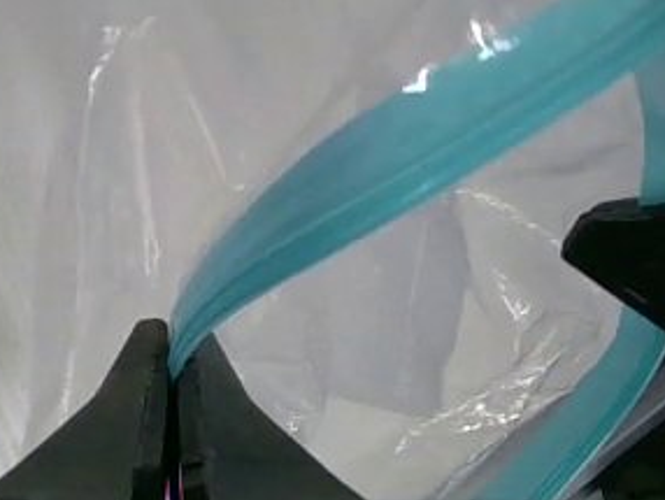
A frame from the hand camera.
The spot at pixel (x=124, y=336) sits 0.320 meters from the camera.
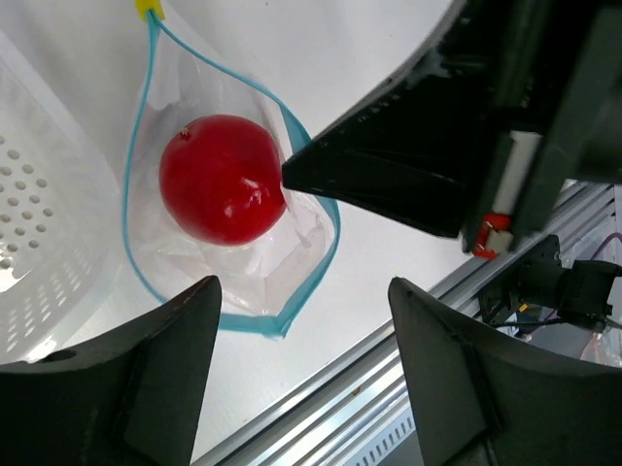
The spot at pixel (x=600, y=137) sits 0.111 meters from the camera.
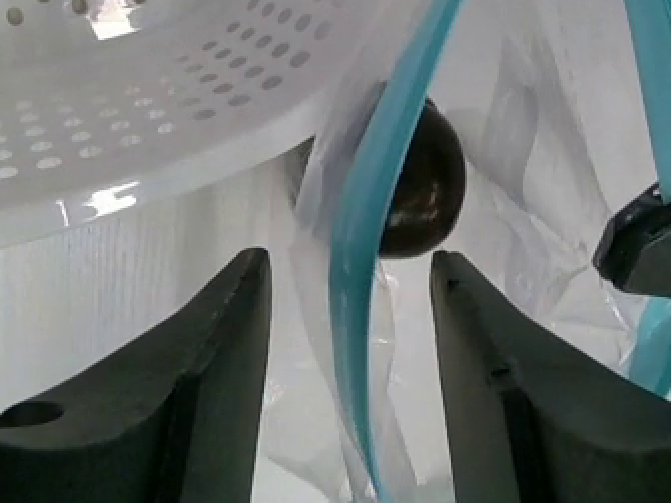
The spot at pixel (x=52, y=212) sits 0.205 meters from the camera.
